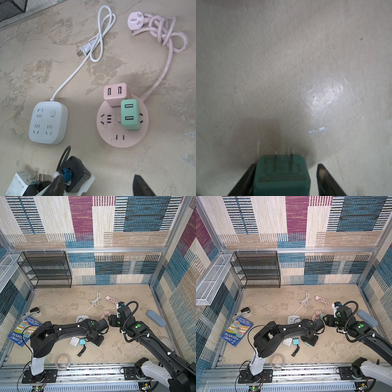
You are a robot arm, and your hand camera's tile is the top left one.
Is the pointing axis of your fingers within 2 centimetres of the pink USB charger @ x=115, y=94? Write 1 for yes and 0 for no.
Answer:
0
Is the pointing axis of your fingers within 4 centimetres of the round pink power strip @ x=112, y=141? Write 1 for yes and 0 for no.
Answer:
0
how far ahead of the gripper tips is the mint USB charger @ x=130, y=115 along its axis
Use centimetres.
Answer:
Around 11 centimetres
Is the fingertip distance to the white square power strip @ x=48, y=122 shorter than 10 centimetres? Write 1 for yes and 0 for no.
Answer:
0
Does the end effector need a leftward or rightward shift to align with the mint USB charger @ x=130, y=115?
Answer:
Right
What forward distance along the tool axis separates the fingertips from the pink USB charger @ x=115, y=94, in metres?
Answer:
Around 0.14 metres
